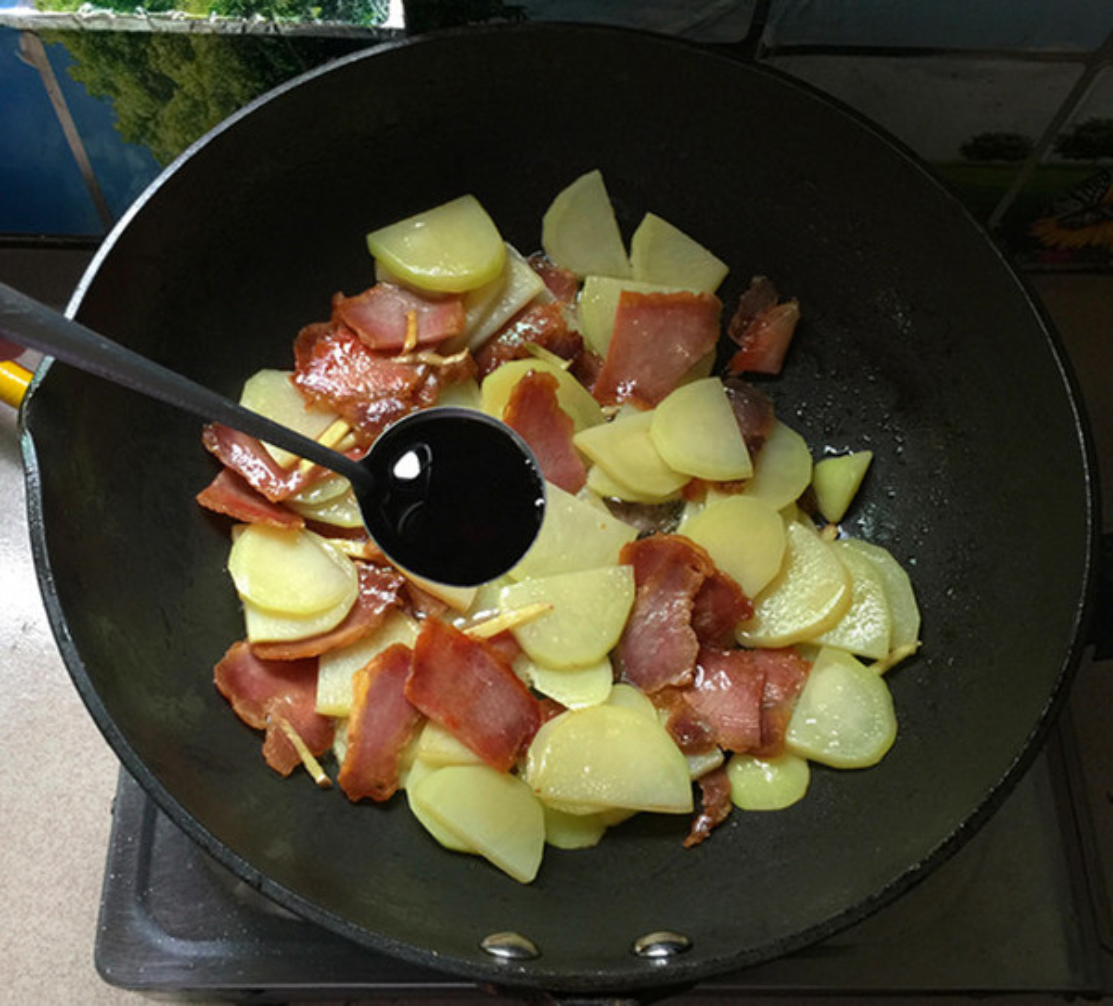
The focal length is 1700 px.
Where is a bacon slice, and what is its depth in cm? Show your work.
Position in the image: (379, 726)
Opposite edges: (364, 799), (396, 643)
Size in the image = √((396 − 364)² + (799 − 643)²) = 159 px
True size ≈ 4.9 cm
Distance from the camera = focal length × true size ÷ size in the image = 1700 × 4.9 ÷ 159 = 52.4 cm
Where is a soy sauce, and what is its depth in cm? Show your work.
Position in the image: (453, 496)
Opposite edges: (368, 457), (537, 533)
Size in the image = √((537 − 368)² + (533 − 457)²) = 185 px
True size ≈ 5.7 cm
Distance from the camera = focal length × true size ÷ size in the image = 1700 × 5.7 ÷ 185 = 52.4 cm
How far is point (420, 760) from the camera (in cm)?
52.8
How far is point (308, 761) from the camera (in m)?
0.523
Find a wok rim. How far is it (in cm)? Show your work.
Position in the image: (538, 973)
Opposite edges: (26, 505), (1080, 654)
Size in the image = √((1080 − 26)² + (654 − 505)²) = 1064 px
True size ≈ 29.4 cm
Distance from the camera = focal length × true size ÷ size in the image = 1700 × 29.4 ÷ 1064 = 47.0 cm
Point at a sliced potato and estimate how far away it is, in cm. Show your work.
Position in the image: (607, 763)
Opposite edges: (527, 752), (689, 776)
Size in the image = √((689 − 527)² + (776 − 752)²) = 164 px
True size ≈ 5.0 cm
Distance from the camera = focal length × true size ÷ size in the image = 1700 × 5.0 ÷ 164 = 51.8 cm
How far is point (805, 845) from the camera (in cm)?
52.5
